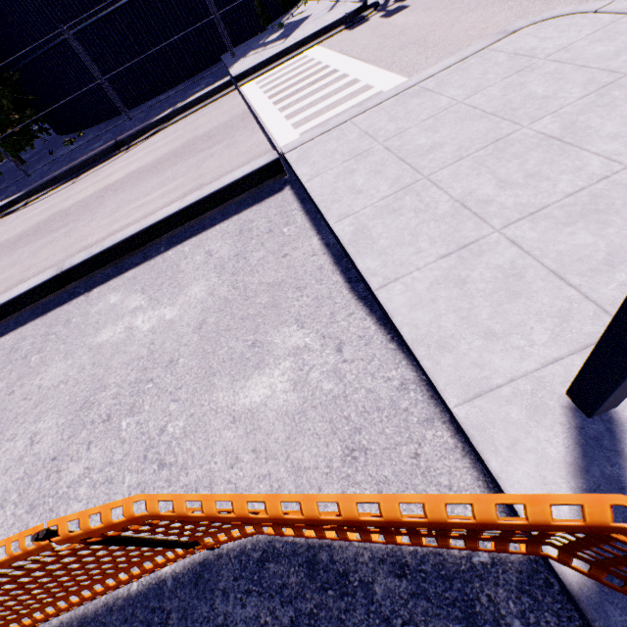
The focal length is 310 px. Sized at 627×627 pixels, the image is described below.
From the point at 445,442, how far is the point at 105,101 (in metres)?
19.5

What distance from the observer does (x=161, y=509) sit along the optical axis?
2.55 meters

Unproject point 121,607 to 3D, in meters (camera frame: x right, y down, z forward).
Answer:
(-1.35, 2.08, 2.22)

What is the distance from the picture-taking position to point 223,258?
5043mm

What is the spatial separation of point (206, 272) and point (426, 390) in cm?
382

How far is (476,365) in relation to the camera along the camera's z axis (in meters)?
2.22

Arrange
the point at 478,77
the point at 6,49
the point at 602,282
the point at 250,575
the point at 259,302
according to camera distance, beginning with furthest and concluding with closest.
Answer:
the point at 6,49 → the point at 478,77 → the point at 259,302 → the point at 602,282 → the point at 250,575

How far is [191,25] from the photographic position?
43.2ft

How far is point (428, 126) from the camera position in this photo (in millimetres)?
4371

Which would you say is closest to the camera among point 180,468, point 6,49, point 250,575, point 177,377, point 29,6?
point 250,575

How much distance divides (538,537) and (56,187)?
14.9m

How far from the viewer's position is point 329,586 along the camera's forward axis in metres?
1.89

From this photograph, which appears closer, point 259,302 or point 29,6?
point 259,302

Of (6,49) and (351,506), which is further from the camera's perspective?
(6,49)

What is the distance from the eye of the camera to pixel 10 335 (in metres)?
6.00

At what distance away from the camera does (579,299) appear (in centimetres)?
225

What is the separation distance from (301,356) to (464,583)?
1958 millimetres

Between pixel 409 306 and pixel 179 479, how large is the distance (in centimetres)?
245

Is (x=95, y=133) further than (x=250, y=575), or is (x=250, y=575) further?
(x=95, y=133)

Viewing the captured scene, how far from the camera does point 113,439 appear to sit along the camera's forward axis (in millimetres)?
3189

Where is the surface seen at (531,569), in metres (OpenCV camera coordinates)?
(1.15, 1.35, 1.65)

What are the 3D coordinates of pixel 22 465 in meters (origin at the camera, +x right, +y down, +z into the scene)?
(-3.20, 1.67, 3.45)

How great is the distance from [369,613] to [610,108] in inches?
198
